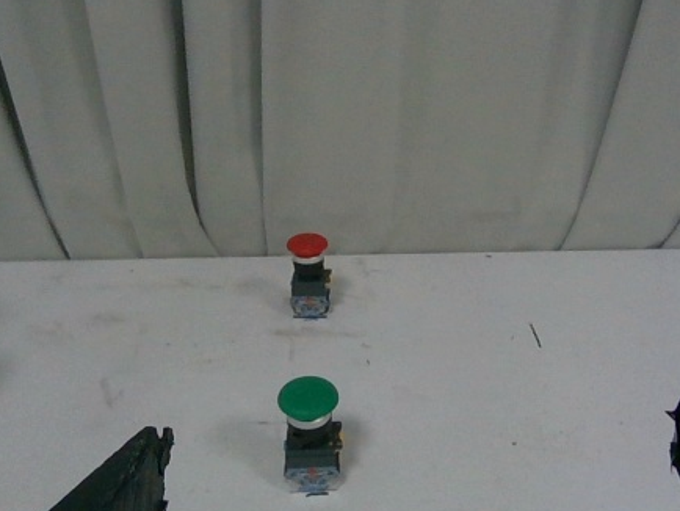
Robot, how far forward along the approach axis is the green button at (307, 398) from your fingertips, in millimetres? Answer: 230 millimetres
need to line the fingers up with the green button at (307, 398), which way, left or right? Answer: left
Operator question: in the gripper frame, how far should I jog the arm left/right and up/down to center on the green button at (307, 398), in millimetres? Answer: 33 millimetres left, then 186 millimetres down
